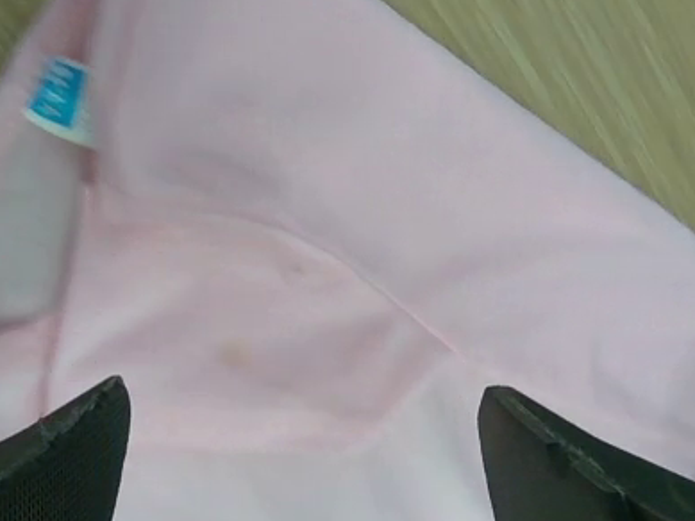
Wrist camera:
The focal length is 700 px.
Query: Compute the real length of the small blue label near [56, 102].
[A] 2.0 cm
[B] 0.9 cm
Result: A
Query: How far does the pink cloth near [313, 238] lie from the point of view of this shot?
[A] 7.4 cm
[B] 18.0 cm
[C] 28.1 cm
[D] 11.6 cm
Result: C
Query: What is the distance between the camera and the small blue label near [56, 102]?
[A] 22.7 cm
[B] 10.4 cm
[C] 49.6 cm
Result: A
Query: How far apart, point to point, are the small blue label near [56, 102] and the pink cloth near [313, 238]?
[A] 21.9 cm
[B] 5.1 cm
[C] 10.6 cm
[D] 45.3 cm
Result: C
